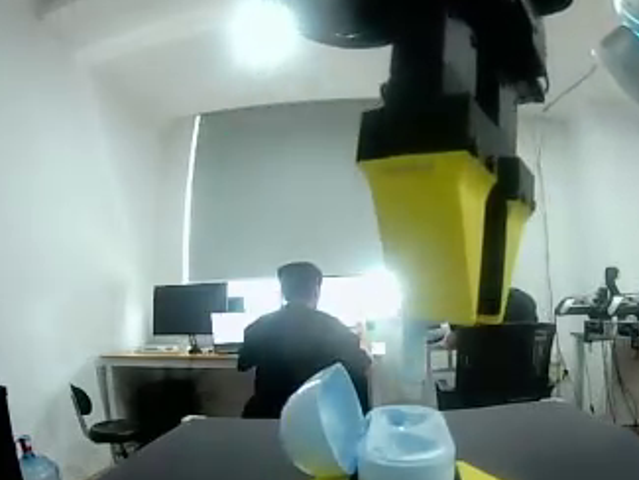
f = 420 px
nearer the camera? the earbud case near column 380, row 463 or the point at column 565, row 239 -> earbud case near column 380, row 463
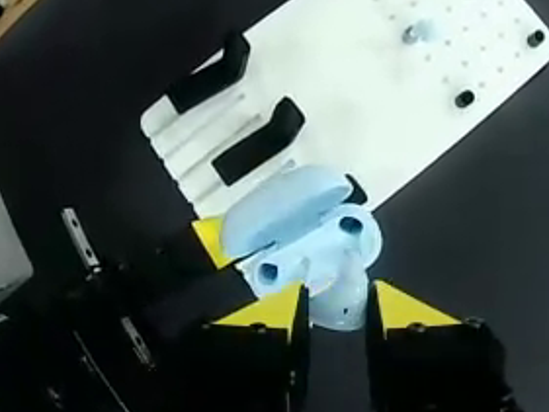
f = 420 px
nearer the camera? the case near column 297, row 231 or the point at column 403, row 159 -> case near column 297, row 231
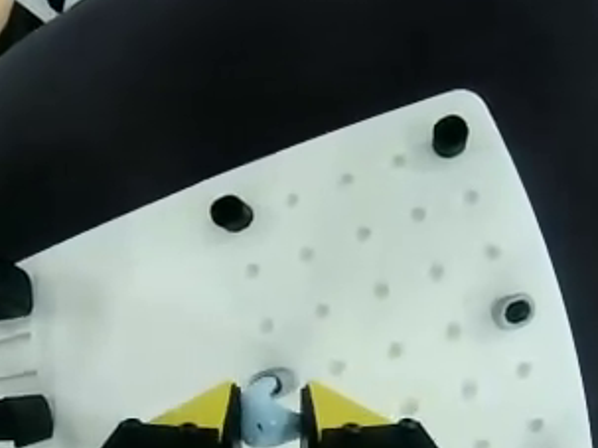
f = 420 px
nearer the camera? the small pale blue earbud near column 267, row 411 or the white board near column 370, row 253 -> small pale blue earbud
